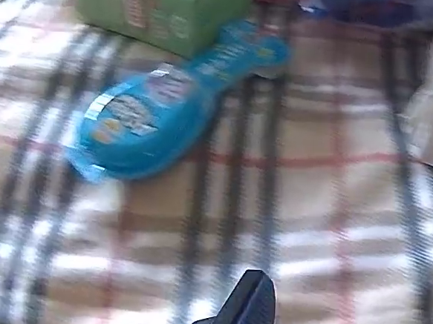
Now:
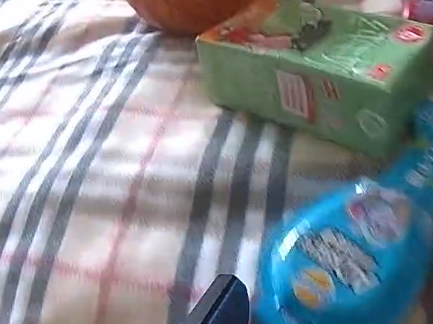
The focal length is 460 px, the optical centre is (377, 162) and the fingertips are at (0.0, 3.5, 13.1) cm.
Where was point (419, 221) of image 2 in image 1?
[199, 96]
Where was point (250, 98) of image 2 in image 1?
[106, 15]
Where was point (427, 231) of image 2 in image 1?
[205, 104]
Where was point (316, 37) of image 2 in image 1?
out of view
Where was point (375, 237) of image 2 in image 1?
[160, 100]
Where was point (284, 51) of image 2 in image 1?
out of view
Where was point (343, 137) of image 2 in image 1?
[165, 42]
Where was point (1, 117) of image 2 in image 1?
out of view
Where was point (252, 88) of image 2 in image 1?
[107, 6]
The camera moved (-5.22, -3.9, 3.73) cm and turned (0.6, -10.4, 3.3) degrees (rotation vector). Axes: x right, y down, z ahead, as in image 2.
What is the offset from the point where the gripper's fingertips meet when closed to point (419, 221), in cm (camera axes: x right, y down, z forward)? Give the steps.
Match in image 1: (199, 96)
Lens distortion: too large to triangulate
Depth ≈ 13.9 cm
Right of the camera = (x − centre x) × depth ÷ focal length = (419 − 377) × 13.9 ÷ 460 = 1.3 cm
Down from the camera = (y − centre y) × depth ÷ focal length = (221 − 162) × 13.9 ÷ 460 = 1.8 cm
Offset = (right, down, depth) − fingertips = (1.3, 1.8, 13.9) − (0.0, 3.5, 13.1) = (1.3, -1.7, 0.8) cm
Would the fingertips close on that exact spot? maybe
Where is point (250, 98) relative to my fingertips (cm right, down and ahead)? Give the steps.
Match in image 1: (106, 15)
Lens distortion: too large to triangulate
Depth ≈ 17.4 cm
Right of the camera ≈ -5.0 cm
Down from the camera ≈ -2.5 cm
Offset = (right, down, depth) − fingertips = (-5.0, -2.5, 17.4) − (0.0, 3.5, 13.1) = (-5.0, -6.0, 4.3) cm
Would the fingertips close on that exact spot? no
